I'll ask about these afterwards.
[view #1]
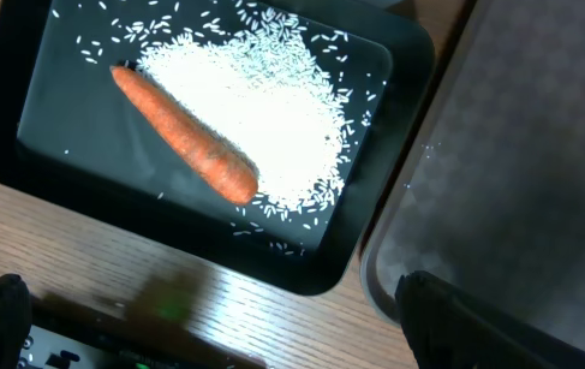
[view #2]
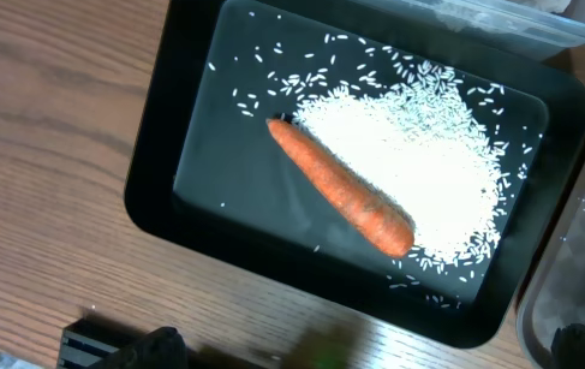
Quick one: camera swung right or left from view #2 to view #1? Right.
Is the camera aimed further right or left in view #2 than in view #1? Left.
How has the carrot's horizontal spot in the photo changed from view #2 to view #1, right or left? Left.
